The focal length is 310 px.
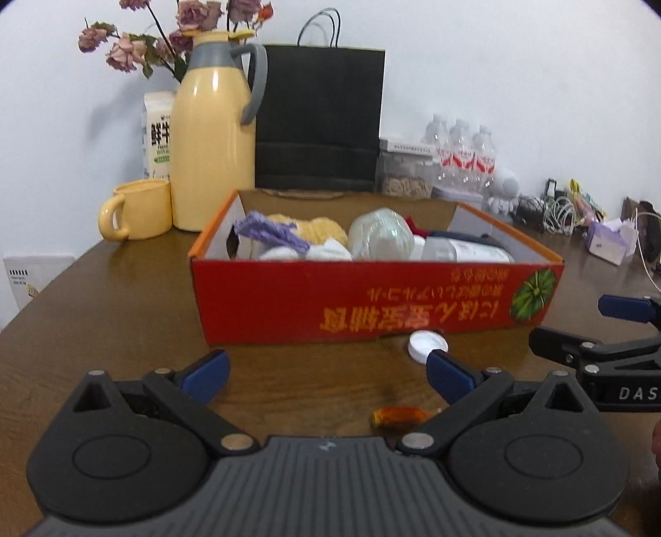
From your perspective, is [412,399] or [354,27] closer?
[412,399]

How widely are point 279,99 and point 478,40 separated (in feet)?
1.743

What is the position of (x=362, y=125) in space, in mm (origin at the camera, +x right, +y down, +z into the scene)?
(61, -277, 521)

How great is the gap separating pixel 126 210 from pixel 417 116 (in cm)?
61.9

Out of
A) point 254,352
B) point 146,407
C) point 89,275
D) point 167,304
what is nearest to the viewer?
point 146,407

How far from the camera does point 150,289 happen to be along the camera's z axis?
280 millimetres

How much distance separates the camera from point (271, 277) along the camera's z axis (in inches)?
7.55

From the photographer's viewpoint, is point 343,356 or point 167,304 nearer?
point 343,356

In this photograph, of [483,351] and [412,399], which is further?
[483,351]

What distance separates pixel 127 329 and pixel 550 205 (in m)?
0.930

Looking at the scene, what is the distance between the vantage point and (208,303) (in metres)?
0.196

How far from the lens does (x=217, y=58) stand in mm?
345

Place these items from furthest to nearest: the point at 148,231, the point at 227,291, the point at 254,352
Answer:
the point at 148,231
the point at 254,352
the point at 227,291

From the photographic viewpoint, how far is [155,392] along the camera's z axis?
7.6 centimetres

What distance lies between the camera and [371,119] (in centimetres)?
51.5

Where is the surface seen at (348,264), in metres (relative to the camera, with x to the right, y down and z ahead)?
(0.013, -0.007, 0.195)

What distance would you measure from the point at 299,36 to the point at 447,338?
643 millimetres

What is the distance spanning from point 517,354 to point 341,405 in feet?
0.531

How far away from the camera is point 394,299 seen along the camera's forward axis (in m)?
0.216

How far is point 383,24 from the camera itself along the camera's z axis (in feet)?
1.684

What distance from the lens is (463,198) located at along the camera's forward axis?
22.85 inches

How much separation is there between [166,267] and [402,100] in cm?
59.5

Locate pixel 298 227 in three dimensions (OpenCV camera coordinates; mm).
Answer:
(-30, -47, 298)
